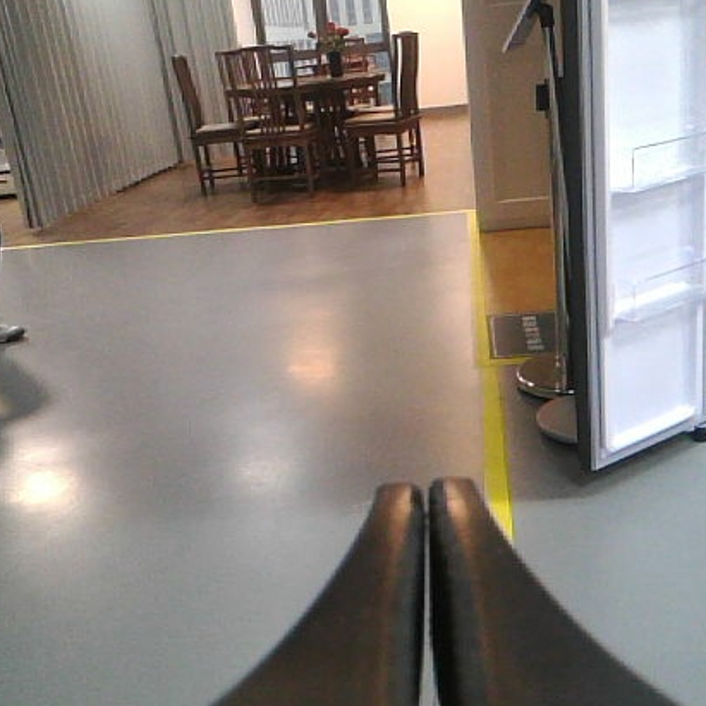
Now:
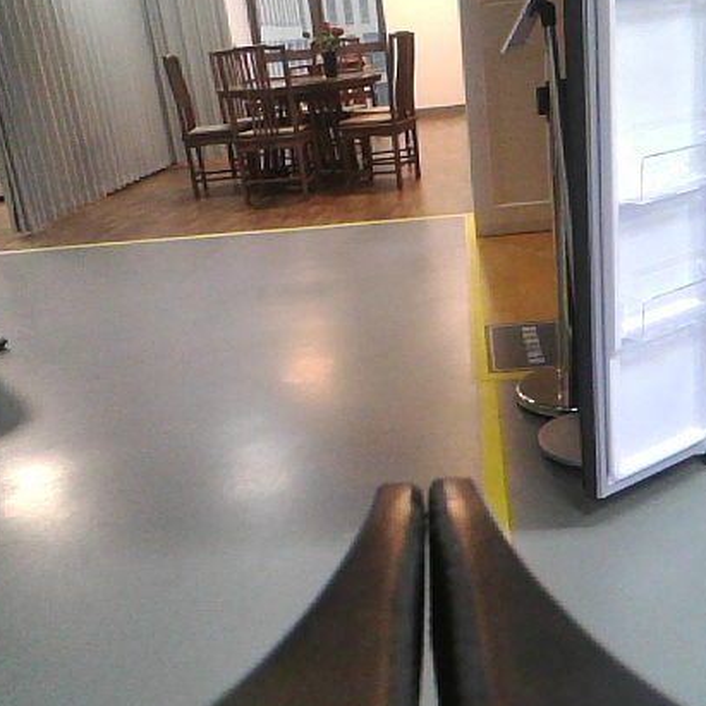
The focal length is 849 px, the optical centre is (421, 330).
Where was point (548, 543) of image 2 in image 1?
[546, 514]
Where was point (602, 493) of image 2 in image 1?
[595, 465]
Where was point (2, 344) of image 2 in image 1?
[20, 333]
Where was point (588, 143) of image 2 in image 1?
[582, 135]
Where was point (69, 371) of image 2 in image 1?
[86, 359]
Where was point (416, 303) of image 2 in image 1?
[420, 294]
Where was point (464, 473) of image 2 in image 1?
[466, 449]
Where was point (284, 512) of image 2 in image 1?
[296, 485]
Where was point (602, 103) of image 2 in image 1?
[595, 98]
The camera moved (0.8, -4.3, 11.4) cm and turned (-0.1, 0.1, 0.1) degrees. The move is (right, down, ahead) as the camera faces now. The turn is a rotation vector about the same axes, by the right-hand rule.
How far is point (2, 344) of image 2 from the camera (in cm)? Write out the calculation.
In image 1: (20, 333)
Lens distortion: small
With the camera's turn undone = (20, 333) rotated by (0.1, -0.1, -0.1) degrees = (18, 332)
Disparity in x = 18 - 2 = 16 px
Pixels from centre = 18 - 421 = -403 px
Depth = (focal length * move right - pixels from centre * move ahead) / disparity = (849 * 0.8 - (-403) * 11.4) / 16 = (679.2 - (-4594.2)) / 16 = 5273.4 / 16 = 329.6 cm
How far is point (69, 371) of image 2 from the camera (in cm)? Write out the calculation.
In image 1: (86, 359)
Lens distortion: small
With the camera's turn undone = (86, 359) rotated by (0.1, -0.1, -0.1) degrees = (84, 358)
Disparity in x = 84 - 69 = 15 px
Pixels from centre = 84 - 421 = -337 px
Depth = (focal length * move right - pixels from centre * move ahead) / disparity = (849 * 0.8 - (-337) * 11.4) / 15 = (679.2 - (-3841.8)) / 15 = 4521 / 15 = 301.4 cm
